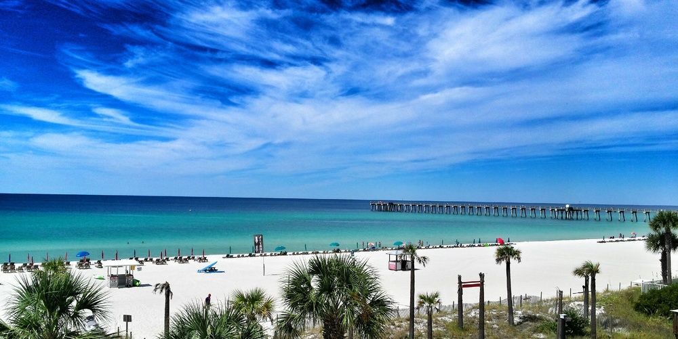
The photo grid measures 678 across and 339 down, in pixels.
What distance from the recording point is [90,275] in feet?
110

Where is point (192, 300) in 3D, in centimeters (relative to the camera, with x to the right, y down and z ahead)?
(-701, 625, 2405)

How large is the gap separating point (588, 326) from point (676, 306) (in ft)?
14.4

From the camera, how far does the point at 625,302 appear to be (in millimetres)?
24391

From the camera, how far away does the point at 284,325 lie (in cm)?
1130

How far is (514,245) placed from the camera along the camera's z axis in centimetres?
5984

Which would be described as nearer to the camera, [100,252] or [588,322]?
[588,322]

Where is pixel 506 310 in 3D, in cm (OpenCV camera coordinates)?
(771, 650, 2322)

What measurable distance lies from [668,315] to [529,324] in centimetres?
584

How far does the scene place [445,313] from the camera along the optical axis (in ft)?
73.9

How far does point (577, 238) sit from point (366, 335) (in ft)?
238

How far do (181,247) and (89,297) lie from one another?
51351 mm

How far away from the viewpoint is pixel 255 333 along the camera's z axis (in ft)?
31.4

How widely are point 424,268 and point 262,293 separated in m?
25.2

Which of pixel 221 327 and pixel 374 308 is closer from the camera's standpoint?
pixel 221 327

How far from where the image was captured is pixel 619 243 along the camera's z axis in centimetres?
6084

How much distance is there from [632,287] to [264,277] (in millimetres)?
22280

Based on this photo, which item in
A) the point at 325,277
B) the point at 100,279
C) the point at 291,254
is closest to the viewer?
the point at 325,277

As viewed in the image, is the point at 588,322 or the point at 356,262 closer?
the point at 356,262

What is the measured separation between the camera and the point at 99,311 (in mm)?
9055

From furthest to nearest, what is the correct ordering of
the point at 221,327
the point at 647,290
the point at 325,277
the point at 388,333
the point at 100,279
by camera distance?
the point at 100,279 → the point at 647,290 → the point at 388,333 → the point at 325,277 → the point at 221,327

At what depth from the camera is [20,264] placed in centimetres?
3909

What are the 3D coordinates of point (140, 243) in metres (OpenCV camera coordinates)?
(-24.86, 9.35, 63.12)
